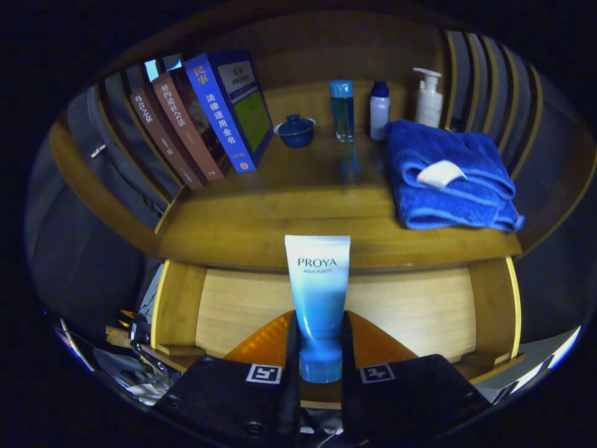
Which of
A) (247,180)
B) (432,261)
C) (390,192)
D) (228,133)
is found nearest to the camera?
(432,261)

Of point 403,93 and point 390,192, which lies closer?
point 390,192

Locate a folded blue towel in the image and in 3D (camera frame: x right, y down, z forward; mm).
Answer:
(448, 177), at (145, -55, 156)

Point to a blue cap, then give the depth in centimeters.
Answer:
(380, 88), 24.1 centimeters

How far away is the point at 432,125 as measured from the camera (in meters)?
0.26

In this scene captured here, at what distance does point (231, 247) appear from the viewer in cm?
25.2

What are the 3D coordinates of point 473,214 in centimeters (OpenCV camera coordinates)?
(19.1, -1.5, 16.3)

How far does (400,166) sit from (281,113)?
33.6cm

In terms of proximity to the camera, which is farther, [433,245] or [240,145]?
[240,145]

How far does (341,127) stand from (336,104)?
0.178 ft

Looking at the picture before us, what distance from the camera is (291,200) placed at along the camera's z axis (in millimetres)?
280

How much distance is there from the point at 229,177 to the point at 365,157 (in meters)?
0.24

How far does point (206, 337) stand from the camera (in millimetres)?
286

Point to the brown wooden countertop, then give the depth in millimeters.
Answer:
(268,211), 276 millimeters

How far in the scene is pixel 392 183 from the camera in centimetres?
24.2

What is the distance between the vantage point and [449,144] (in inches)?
7.35

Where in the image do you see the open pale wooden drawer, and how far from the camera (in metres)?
(417, 305), 0.247 metres

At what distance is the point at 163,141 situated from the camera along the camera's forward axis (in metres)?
0.25

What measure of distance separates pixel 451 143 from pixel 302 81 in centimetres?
31.6

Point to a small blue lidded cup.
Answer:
(295, 129)

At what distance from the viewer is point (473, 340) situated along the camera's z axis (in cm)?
17.3

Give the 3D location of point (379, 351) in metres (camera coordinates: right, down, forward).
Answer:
(0.035, 0.068, 0.071)

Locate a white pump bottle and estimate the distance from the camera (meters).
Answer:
(429,98), 0.222 meters
